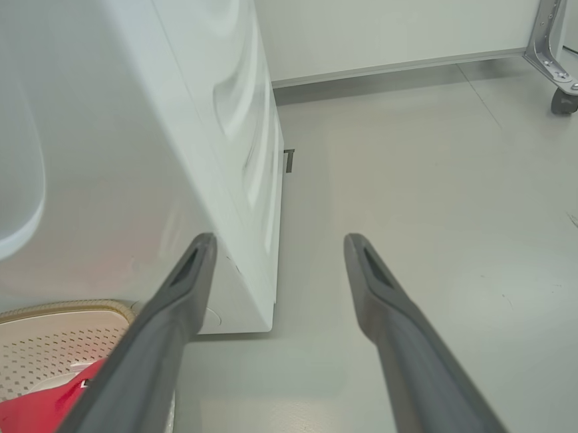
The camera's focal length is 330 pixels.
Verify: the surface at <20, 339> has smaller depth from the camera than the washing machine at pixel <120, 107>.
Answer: No.
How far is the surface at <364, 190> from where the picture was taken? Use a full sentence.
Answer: The photo places the surface at <364, 190> at a depth of 0.548 meters.
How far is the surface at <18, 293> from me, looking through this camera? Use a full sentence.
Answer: The surface at <18, 293> lies at roughly 0.305 meters from the camera.
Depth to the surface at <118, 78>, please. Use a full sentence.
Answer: The distance between the lens and the surface at <118, 78> is 0.147 meters.
